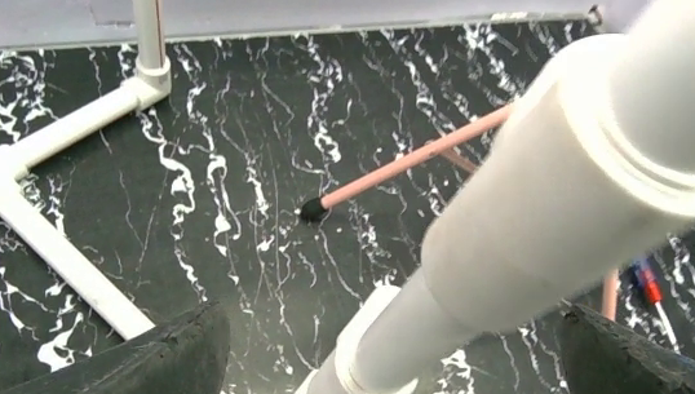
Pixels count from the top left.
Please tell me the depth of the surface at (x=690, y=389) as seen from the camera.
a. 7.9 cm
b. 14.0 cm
a
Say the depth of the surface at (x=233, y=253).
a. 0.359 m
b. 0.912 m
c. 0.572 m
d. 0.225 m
c
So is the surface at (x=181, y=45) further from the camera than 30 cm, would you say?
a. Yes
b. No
a
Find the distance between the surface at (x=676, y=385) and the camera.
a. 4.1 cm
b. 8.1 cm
b
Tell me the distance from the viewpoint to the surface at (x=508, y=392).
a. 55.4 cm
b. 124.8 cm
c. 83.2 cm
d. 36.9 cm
a
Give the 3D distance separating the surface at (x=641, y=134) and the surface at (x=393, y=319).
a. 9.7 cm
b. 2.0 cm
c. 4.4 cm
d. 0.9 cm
a
